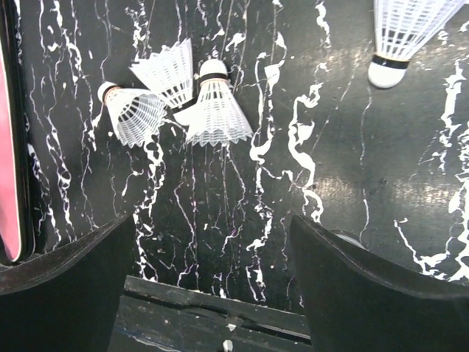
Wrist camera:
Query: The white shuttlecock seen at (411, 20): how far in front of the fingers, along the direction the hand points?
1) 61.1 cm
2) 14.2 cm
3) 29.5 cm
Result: 2
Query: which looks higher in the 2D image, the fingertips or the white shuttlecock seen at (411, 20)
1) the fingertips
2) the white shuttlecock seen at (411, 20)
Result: 2
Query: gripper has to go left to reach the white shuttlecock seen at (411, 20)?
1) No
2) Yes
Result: 1
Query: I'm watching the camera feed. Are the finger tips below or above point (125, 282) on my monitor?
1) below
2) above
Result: 2
